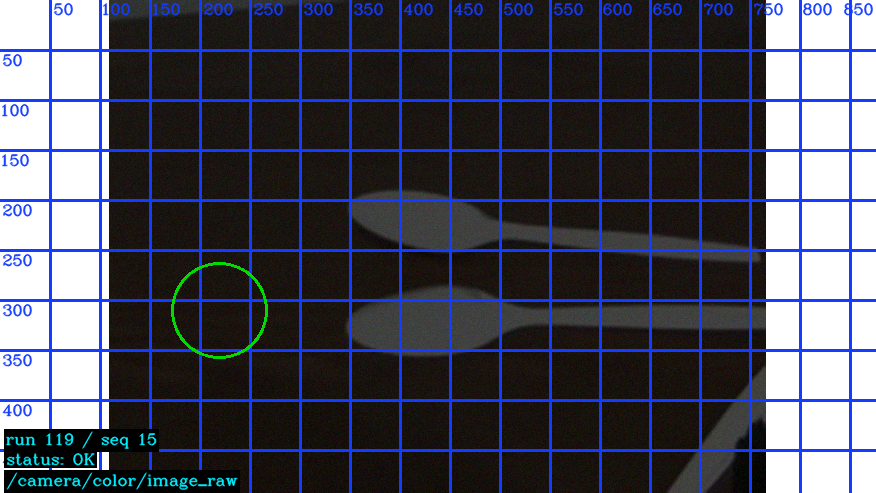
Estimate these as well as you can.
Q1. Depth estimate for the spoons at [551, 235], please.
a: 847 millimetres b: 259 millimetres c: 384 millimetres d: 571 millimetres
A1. c

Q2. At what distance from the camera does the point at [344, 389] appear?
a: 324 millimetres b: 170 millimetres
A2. a

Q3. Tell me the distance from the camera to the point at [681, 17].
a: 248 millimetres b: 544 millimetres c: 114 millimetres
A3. b

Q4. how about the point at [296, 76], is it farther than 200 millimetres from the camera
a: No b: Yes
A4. b

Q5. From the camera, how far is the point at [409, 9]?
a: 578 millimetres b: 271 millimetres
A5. a

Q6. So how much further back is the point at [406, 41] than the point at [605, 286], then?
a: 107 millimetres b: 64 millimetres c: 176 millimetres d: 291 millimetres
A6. c

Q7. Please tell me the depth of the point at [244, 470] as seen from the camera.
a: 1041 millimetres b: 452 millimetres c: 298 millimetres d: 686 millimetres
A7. c

